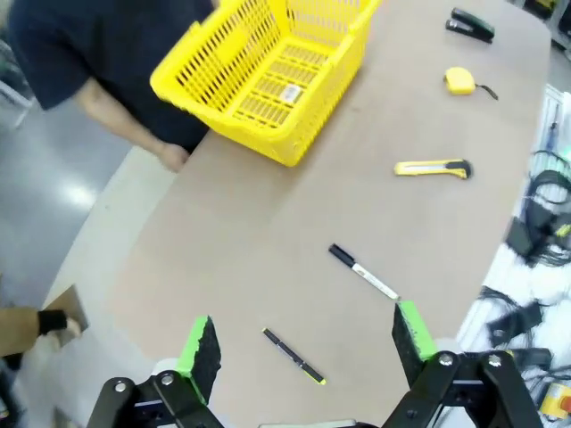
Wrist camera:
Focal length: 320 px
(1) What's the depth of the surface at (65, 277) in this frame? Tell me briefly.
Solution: Maybe 1.65 m.
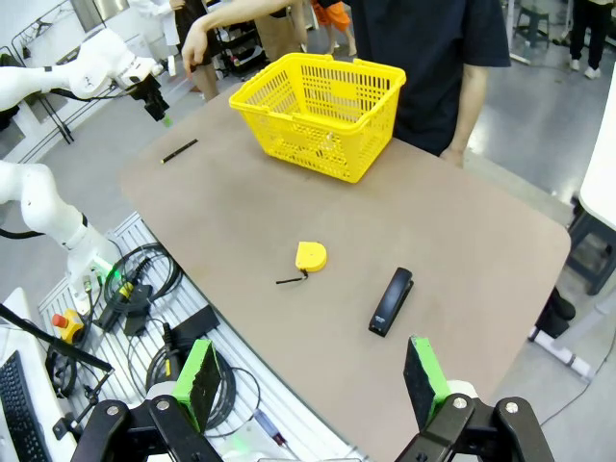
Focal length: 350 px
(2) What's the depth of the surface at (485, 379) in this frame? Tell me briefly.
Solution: Maybe 0.49 m.
